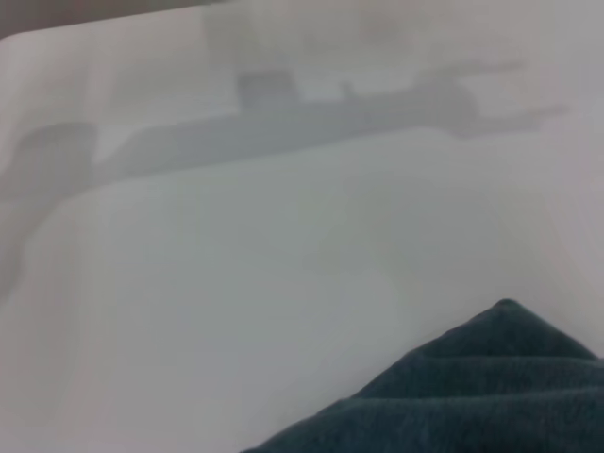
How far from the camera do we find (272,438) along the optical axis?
26.6 cm

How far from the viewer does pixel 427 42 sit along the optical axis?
1.603 ft

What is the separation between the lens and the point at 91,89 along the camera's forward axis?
1.576ft

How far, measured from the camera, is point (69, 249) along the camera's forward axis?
0.356m

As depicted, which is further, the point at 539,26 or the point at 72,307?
the point at 539,26

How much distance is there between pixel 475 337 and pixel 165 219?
202mm

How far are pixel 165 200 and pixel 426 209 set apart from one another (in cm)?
17.1

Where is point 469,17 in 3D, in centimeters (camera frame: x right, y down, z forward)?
(14.3, -18.7, 51.1)

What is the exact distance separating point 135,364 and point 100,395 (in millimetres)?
22

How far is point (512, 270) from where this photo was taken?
0.325 metres

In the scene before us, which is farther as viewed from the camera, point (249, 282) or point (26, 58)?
point (26, 58)

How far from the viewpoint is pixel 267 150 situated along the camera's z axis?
41.1cm

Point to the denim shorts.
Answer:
[472,396]

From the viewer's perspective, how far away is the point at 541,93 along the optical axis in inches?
16.95

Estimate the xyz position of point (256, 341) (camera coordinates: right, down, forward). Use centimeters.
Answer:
(-2.8, 6.0, 30.2)

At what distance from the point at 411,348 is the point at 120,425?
148 mm

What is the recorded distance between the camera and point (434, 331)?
30.1 centimetres

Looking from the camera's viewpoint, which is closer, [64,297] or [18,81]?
[64,297]
